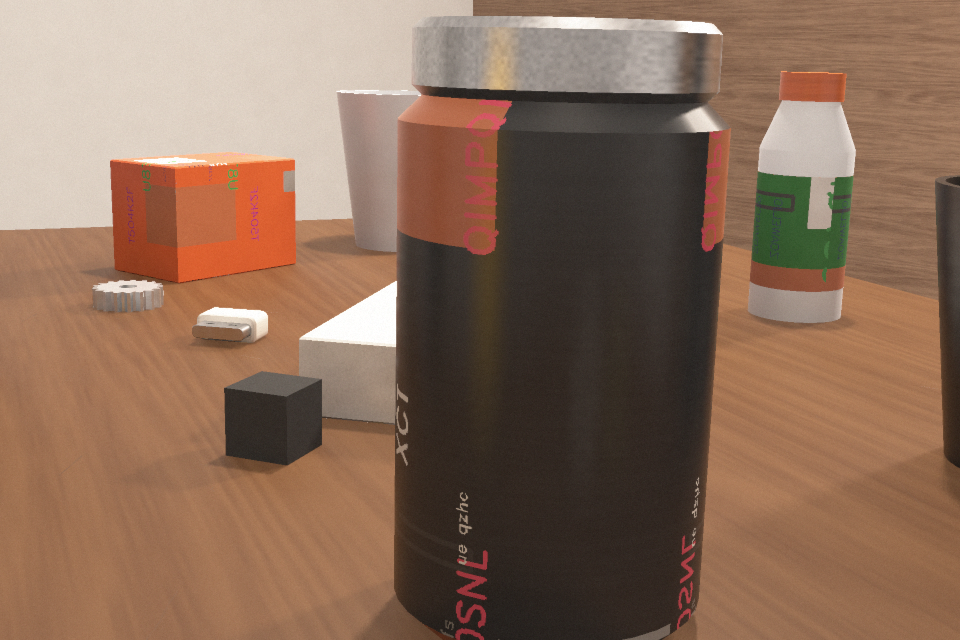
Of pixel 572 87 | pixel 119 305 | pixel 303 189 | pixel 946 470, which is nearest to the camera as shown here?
pixel 572 87

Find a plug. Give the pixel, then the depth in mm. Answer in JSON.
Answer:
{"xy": [231, 325], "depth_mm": 497}

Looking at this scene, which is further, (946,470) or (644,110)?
(946,470)

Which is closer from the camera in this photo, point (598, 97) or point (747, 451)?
point (598, 97)

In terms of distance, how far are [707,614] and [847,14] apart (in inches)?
153.69

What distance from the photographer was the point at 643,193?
21.8 centimetres

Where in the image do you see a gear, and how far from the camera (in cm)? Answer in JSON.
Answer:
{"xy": [127, 296], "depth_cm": 55.3}

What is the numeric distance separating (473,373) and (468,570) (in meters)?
0.04

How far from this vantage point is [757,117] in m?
4.13

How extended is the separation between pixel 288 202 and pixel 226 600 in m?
0.43

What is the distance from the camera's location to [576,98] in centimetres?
21.5

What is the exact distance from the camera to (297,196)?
14.868 ft

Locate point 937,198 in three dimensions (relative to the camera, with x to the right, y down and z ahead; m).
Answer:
(0.139, -0.037, 0.363)

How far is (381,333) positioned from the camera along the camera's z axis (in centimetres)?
40.5

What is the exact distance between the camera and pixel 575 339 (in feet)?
0.72

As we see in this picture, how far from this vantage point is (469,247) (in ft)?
0.73

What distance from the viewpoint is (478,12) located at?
16.384ft

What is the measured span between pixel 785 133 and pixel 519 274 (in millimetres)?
372

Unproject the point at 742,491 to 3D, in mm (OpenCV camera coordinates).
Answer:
(75, 49, 344)
